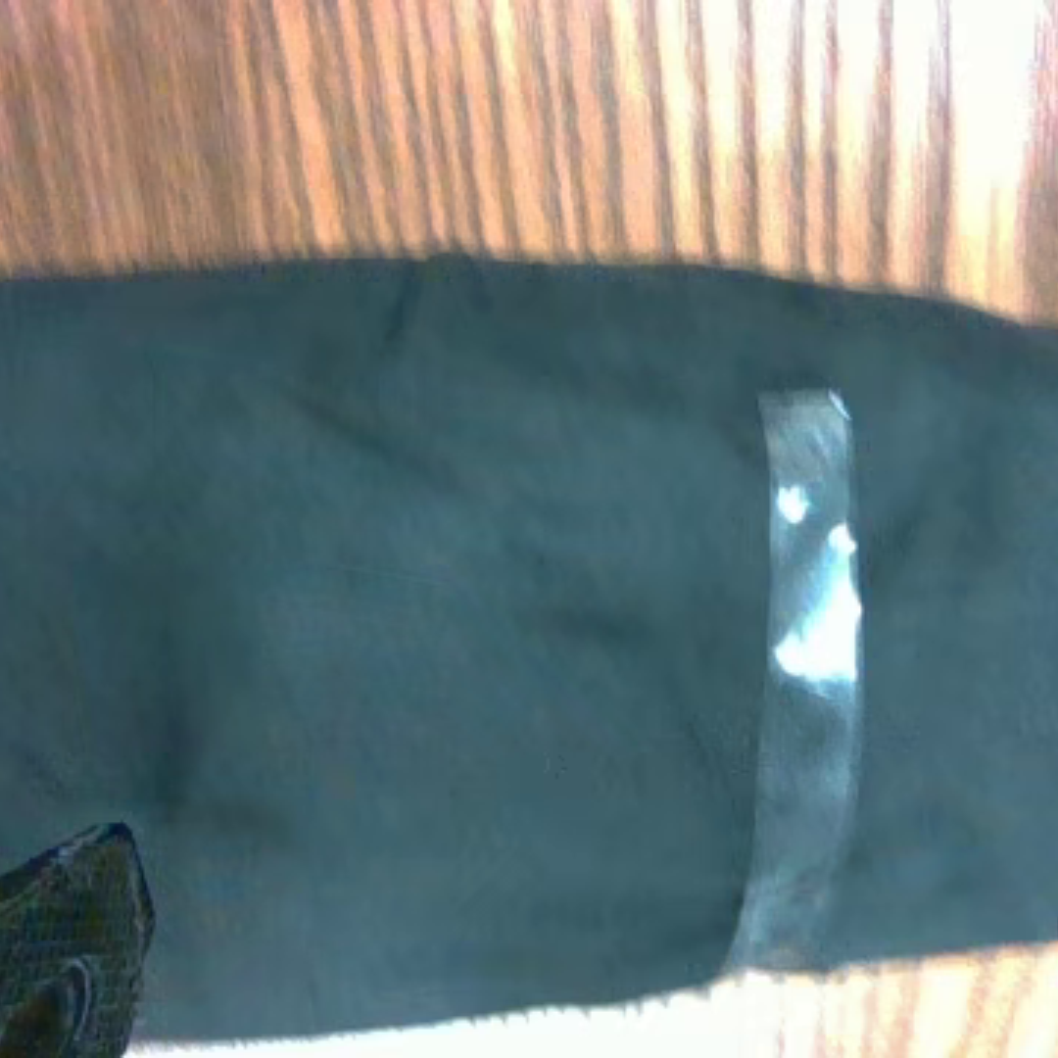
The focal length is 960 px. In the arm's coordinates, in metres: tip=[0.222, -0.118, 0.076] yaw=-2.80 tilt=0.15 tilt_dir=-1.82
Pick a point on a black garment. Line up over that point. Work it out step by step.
Black garment: pixel (439, 415)
Where the gripper would land: (591, 573)
Offset right in the picture: about -0.024 m
Offset up in the picture: about 0.033 m
Picture right, in the arm's axes = (cos(yaw), sin(yaw)) = (cos(-2.80), sin(-2.80)) = (-0.942, -0.335)
Picture up, in the arm's axes = (-sin(yaw), cos(yaw)) = (0.335, -0.942)
Move = offset right * picture right + offset up * picture up = -0.024 * (-0.942, -0.335) + 0.033 * (0.335, -0.942) = (0.034, -0.023) m
New position = tip + move = (0.222, -0.118) + (0.034, -0.023) = (0.256, -0.141) m
Distance to move = sqrt(0.034^2 + (-0.023)^2) = 0.041 m
Lined up already (within 0.02 m)? 0.041 >= 0.02, so no
